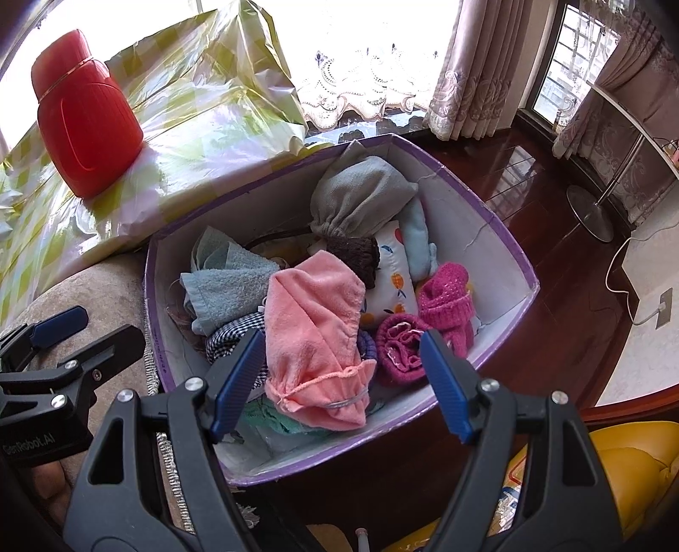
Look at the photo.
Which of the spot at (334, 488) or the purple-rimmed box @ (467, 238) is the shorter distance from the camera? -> The purple-rimmed box @ (467, 238).
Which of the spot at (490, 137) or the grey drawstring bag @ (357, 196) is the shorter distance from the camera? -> The grey drawstring bag @ (357, 196).
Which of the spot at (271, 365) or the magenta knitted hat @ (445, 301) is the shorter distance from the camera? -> The spot at (271, 365).
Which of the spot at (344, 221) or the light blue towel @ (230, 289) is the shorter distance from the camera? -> The light blue towel @ (230, 289).
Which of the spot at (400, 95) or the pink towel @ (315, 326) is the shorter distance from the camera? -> The pink towel @ (315, 326).
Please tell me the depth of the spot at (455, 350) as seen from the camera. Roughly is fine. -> 20 centimeters.
